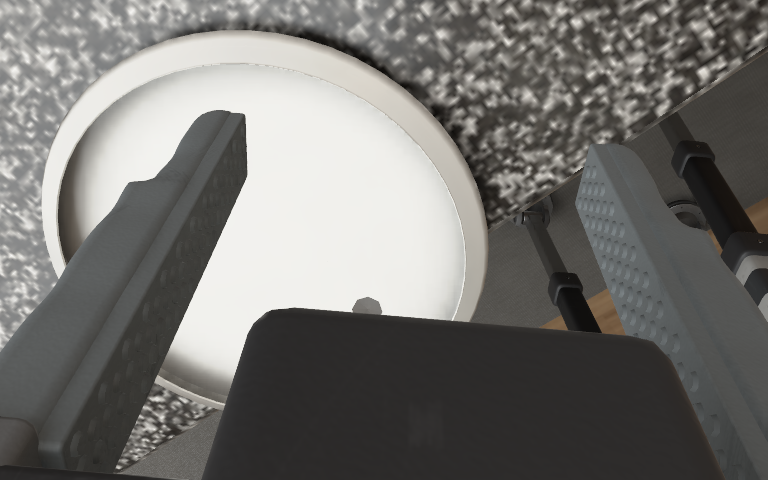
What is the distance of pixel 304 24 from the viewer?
13.98 inches

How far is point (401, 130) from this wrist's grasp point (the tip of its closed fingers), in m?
0.215

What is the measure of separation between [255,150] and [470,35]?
133 mm

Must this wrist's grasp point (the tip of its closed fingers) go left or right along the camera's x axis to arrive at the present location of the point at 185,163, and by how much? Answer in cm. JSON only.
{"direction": "left", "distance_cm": 4.7}

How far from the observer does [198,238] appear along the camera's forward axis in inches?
5.00

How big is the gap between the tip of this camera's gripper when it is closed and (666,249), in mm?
65

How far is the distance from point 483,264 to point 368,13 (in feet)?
0.502

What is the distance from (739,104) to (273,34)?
3.961 ft

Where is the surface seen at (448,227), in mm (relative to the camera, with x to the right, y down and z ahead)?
(38, -7, 408)

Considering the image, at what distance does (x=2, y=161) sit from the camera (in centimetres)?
40.7

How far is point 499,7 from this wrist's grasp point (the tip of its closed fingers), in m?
0.208

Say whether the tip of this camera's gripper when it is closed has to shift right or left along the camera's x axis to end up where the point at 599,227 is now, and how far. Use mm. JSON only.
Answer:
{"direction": "right", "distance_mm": 39}

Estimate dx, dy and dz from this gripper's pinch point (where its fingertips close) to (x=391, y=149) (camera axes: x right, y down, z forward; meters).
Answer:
(-0.003, -0.031, 0.217)

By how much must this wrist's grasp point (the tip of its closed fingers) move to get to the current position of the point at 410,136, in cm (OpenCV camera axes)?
(0.6, -3.4, 19.1)

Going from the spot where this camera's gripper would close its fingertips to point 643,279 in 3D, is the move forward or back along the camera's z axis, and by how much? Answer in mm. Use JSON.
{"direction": "back", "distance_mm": 46}

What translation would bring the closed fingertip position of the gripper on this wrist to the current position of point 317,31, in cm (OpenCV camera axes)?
(-4.2, -8.8, 18.9)

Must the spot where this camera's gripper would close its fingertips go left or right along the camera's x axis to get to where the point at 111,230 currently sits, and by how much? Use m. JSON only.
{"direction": "left", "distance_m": 0.053}

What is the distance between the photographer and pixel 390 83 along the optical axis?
0.353m

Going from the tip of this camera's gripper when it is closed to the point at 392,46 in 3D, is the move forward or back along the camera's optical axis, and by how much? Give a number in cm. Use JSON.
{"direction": "forward", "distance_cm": 19.1}

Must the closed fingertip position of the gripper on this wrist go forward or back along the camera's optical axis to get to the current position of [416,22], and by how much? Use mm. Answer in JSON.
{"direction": "forward", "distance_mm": 184}
